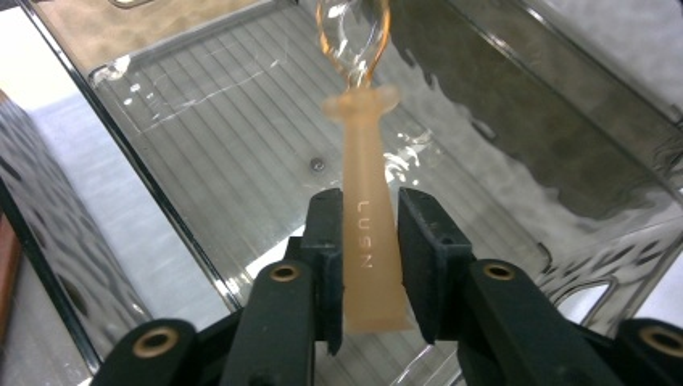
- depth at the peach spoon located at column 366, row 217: 8.6 cm
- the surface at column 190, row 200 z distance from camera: 18.2 cm
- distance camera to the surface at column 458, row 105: 19.3 cm
